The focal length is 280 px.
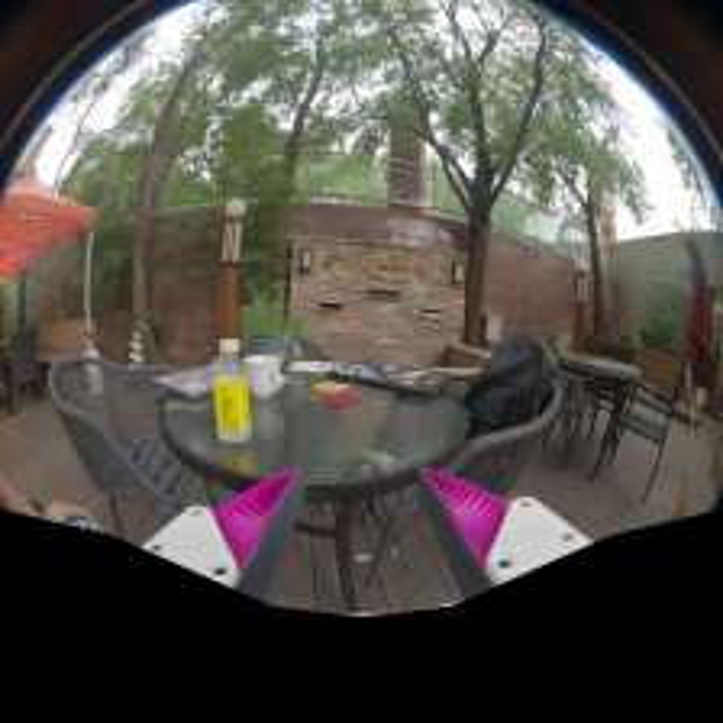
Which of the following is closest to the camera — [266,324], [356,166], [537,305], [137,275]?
[266,324]

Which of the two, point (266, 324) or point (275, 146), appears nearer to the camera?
point (266, 324)

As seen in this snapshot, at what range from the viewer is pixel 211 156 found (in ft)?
8.606

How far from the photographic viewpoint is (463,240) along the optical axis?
160.49 inches

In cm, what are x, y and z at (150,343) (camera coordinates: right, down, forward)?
(-274.3, -20.8, 284.8)

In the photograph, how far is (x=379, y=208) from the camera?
3.708 m

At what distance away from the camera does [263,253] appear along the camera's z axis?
10.913ft

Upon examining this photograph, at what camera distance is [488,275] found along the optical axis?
420.3 centimetres

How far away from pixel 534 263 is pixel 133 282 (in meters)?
6.411

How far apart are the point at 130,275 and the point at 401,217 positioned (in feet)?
12.943

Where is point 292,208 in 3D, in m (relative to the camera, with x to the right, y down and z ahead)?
(-0.952, -2.028, 3.298)

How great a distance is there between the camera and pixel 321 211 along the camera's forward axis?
355.1 cm

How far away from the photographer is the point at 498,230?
13.271 feet

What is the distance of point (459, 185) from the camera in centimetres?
376.0

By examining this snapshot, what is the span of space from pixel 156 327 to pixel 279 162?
275.1 cm

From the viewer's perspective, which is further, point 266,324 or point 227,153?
point 227,153

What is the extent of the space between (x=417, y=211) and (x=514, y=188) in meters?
2.096

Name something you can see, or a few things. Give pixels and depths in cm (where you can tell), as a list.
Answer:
- round glass patio table (340, 443)
- brick outdoor fireplace (382, 285): 397.6 cm
- clear cup (266, 379)
- red umbrella (33, 227)
- white cap (230, 346)
- black bag (508, 388)
